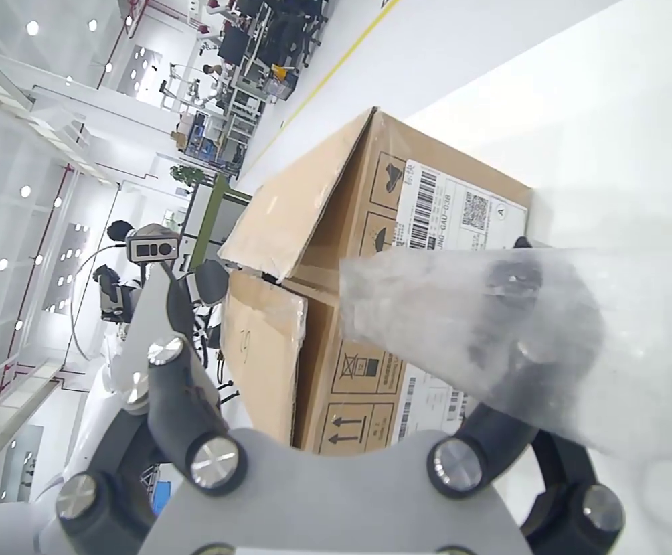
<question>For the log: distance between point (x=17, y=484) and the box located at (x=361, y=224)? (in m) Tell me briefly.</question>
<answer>About 8.66 m apart.</answer>
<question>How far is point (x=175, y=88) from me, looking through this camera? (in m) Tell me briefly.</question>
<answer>5.67 m from the camera.</answer>
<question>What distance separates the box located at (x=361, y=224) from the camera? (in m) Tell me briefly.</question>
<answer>Around 0.19 m.</answer>
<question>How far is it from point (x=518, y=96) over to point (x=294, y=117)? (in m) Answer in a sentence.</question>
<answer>They're about 4.24 m apart.</answer>
